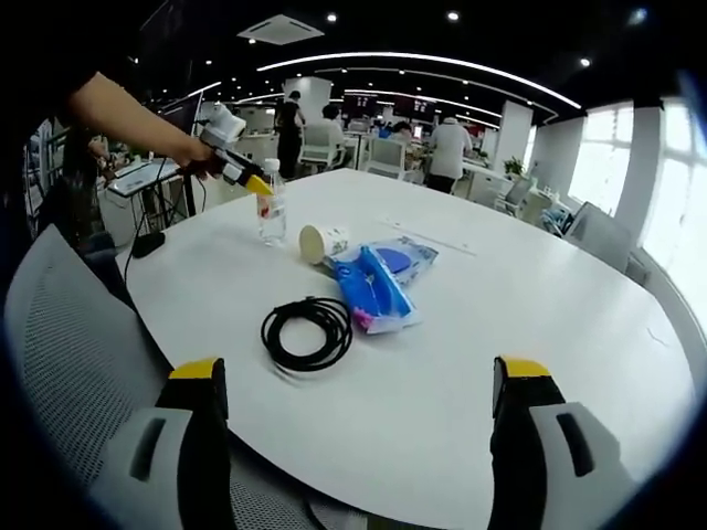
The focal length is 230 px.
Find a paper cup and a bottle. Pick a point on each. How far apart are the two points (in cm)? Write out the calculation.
Paper cup: pixel (320, 242), depth ≈ 39.9 cm
Bottle: pixel (271, 204), depth ≈ 42.0 cm
Gap in the image plane ≈ 12.8 cm
Depth gap = 42.0 - 39.9 = 2.1 cm
Total distance = √(gap in the image plane² + depth gap²) = √(12.8² + 2.1²) = 13.0 cm
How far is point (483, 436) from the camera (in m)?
0.177
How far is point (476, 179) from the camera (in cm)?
270.1
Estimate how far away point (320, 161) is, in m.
2.908
